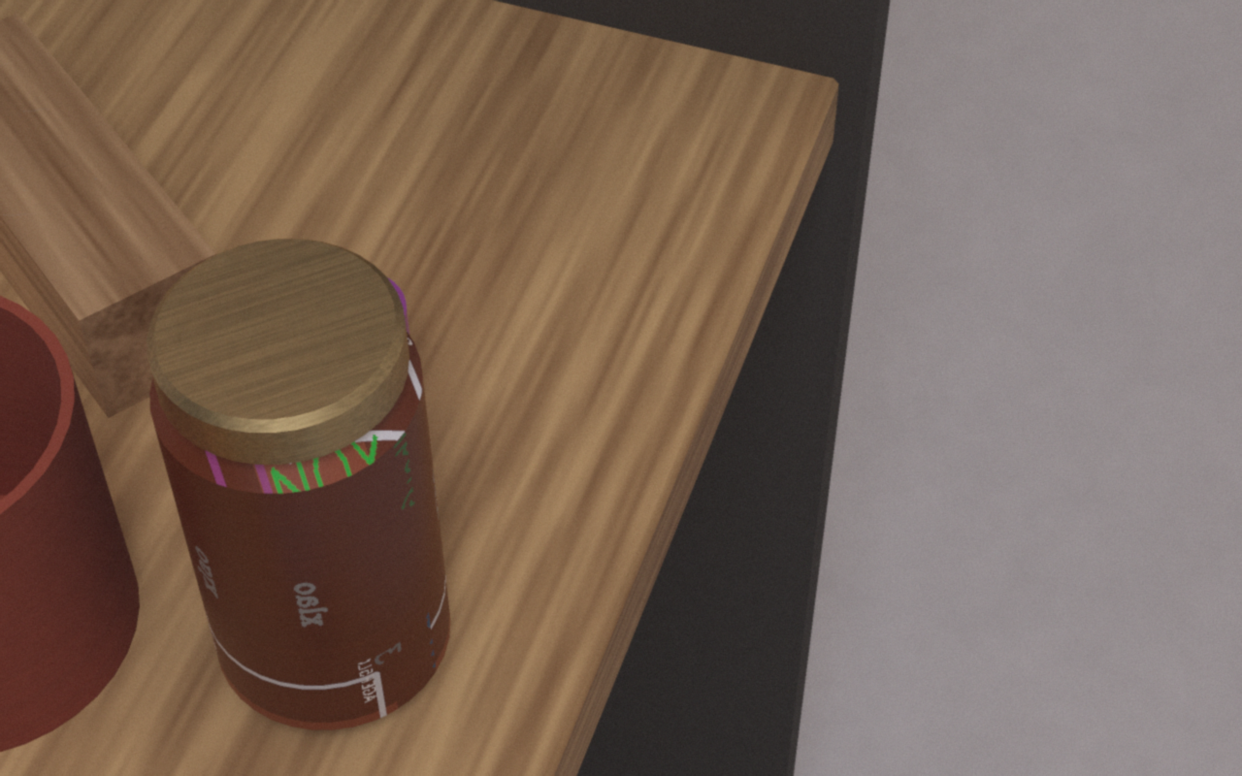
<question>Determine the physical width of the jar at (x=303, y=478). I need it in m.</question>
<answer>0.059</answer>
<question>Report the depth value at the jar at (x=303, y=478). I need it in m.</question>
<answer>0.457</answer>
